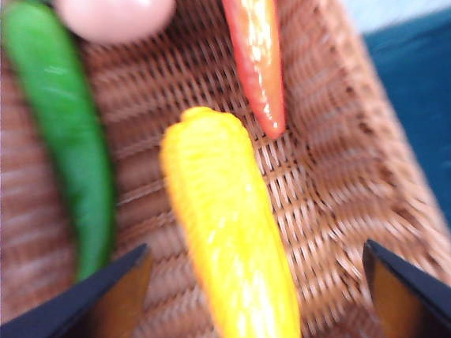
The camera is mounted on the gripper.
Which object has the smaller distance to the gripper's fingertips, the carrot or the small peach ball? the carrot
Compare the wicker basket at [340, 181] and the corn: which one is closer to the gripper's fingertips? the corn
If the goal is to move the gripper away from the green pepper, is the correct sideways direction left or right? right
